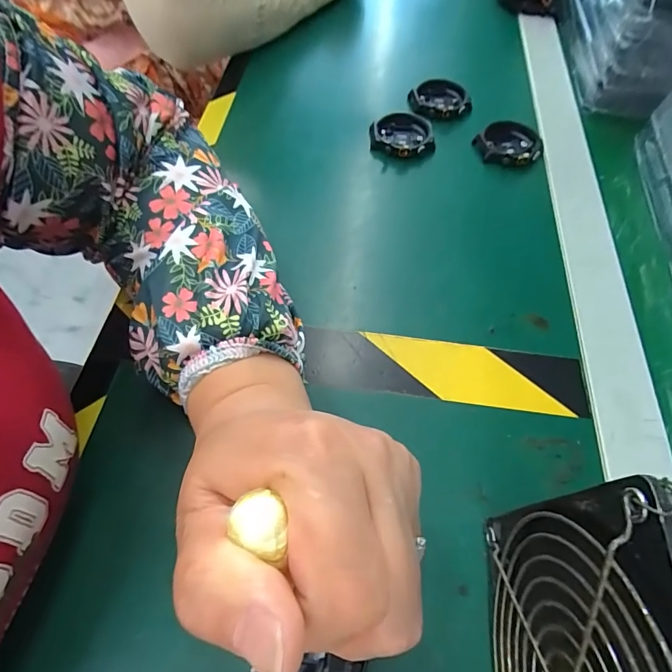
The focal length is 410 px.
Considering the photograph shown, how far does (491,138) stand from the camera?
36.3 centimetres

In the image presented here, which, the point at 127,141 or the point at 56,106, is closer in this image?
the point at 56,106

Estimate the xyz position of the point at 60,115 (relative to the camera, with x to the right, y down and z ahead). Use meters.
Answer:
(-0.120, -0.097, 0.179)

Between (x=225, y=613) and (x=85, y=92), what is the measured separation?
0.730 ft

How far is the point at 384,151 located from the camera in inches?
13.79

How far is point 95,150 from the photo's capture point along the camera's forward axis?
0.631 ft

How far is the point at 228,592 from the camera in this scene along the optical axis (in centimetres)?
8.6

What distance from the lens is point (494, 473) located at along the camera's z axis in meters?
0.223

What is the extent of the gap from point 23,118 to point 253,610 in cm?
20.1

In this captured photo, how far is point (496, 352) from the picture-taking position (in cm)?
26.0

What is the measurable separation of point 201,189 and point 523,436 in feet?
0.737

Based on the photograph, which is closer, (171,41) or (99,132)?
(99,132)

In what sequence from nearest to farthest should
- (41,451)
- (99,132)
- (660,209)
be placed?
(41,451)
(99,132)
(660,209)

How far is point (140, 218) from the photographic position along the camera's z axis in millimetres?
209

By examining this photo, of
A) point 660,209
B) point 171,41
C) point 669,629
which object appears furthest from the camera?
point 171,41

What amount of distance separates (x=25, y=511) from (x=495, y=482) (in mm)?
214

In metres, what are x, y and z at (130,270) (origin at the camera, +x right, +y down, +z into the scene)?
(-0.107, -0.034, 0.212)

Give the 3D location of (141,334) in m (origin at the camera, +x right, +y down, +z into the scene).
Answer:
(-0.095, -0.001, 0.199)

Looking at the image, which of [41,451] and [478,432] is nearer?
[41,451]

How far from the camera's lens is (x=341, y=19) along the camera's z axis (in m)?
0.496

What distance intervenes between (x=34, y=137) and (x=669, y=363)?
0.400 m

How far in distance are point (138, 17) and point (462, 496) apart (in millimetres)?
466

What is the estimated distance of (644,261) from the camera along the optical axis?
0.347 m
